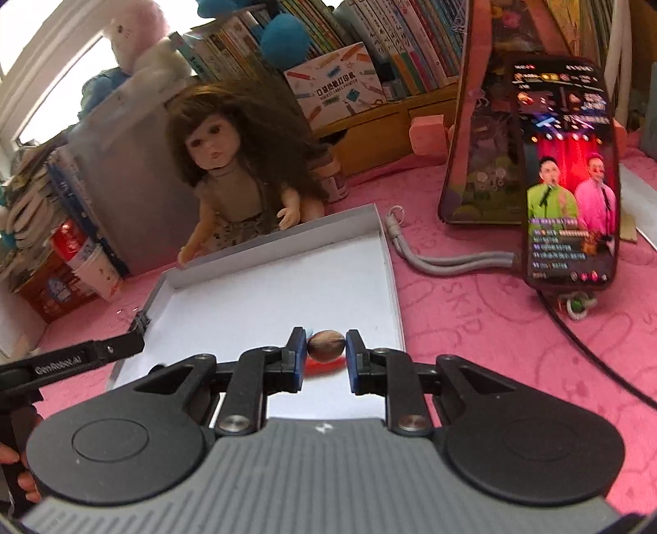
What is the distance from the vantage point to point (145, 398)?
5.8 cm

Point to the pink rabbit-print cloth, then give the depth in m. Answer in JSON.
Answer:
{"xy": [472, 328], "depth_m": 0.204}

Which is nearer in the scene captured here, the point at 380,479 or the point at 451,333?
the point at 380,479

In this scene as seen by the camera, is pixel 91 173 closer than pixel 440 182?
No

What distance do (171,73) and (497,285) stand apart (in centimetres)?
52.4

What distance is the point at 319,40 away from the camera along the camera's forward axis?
362mm

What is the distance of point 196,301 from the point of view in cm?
35.9

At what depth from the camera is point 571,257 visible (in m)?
0.164

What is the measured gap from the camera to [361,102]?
38.7cm

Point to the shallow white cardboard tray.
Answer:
(388, 263)

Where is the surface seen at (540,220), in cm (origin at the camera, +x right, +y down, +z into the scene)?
(14.9, -2.8, 17.3)

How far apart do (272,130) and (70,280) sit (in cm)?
57.6

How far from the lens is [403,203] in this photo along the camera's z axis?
35.7 cm

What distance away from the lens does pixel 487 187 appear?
0.247m

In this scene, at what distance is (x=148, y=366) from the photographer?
29.6 centimetres

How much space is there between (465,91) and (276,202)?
254 millimetres

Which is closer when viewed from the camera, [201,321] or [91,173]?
[201,321]

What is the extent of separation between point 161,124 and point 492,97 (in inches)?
17.60

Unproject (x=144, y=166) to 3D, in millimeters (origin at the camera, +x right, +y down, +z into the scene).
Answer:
(-302, -158, 431)
